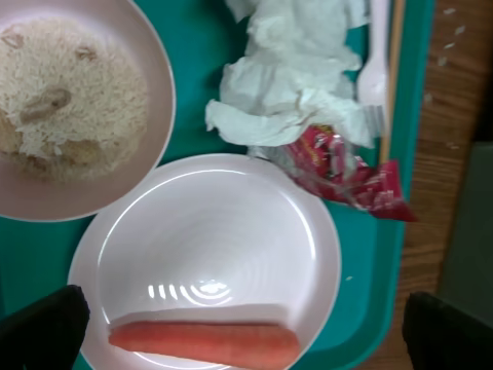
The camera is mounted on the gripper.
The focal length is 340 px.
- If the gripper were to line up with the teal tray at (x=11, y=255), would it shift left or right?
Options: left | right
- left
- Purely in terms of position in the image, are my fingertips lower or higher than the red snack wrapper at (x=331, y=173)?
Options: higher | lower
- lower
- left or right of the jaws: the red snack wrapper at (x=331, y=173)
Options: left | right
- right
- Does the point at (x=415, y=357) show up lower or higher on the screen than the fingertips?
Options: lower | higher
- lower
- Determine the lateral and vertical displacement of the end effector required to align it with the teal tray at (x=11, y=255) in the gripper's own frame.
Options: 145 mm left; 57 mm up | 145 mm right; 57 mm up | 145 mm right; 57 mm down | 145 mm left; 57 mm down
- 145 mm left; 57 mm down
